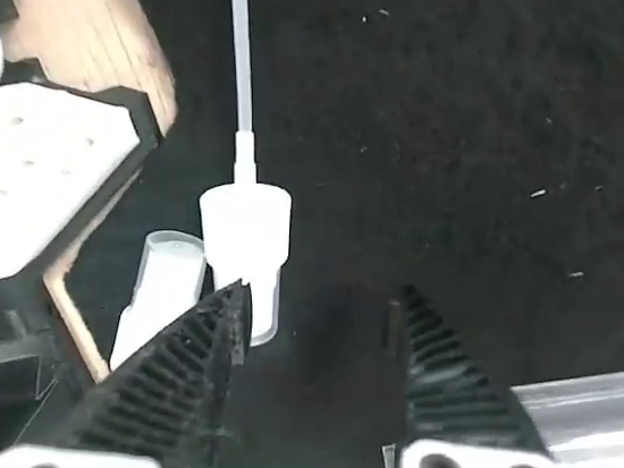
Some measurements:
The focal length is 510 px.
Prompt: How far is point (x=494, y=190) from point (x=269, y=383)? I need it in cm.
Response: 9.1

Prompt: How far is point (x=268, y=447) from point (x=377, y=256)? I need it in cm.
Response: 7.9

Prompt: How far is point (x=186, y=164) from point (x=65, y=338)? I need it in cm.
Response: 7.0

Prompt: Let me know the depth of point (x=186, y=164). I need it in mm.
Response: 139

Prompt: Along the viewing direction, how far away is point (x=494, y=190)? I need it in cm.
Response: 14.3

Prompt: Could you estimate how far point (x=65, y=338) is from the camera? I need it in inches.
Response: 6.2

